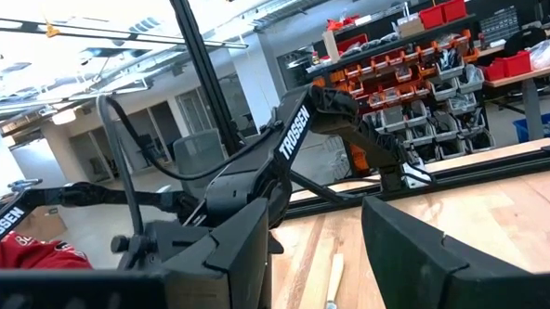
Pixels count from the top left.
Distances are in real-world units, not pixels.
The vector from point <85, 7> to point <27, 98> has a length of 2.23 m.
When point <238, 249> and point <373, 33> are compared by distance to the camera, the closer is point <238, 249>.
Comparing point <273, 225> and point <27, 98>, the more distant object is point <27, 98>.
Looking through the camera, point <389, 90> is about 2.22 m away.
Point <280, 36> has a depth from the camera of 5.27 m.
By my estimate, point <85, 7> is 3.45 m from the camera.
